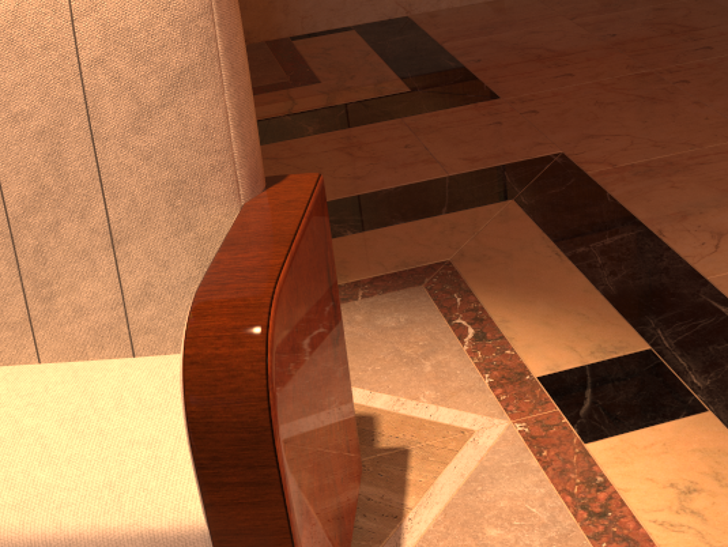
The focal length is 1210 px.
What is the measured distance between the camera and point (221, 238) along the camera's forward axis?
177 cm

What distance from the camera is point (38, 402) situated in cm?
170

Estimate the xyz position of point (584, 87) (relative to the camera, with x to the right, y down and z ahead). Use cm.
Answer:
(69, -58, 372)

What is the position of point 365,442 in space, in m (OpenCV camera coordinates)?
(0.00, 0.31, 2.19)

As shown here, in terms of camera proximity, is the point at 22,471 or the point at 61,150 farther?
the point at 61,150

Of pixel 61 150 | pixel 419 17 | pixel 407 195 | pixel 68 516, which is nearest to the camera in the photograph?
pixel 68 516

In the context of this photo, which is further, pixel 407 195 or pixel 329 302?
pixel 407 195

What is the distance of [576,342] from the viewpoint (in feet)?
7.87

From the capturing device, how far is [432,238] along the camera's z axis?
2.90 meters

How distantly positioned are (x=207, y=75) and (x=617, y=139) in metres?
1.87

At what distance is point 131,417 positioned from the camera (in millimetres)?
1651

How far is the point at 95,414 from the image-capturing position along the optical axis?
1661 mm

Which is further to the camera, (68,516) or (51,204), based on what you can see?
(51,204)

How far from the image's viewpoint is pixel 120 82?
1.68 metres

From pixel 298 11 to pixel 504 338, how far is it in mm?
2468

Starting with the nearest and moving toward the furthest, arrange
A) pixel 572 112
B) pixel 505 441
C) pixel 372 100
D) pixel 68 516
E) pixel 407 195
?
pixel 68 516 < pixel 505 441 < pixel 407 195 < pixel 572 112 < pixel 372 100

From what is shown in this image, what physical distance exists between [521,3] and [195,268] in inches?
125

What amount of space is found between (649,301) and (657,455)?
537 millimetres

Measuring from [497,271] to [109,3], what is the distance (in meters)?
1.29

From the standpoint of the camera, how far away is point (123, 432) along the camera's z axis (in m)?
1.62

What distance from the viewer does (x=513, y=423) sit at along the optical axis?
2181 mm

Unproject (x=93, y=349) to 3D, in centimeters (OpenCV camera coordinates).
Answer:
(-40, 11, 182)

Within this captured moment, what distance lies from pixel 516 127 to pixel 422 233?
28.0 inches
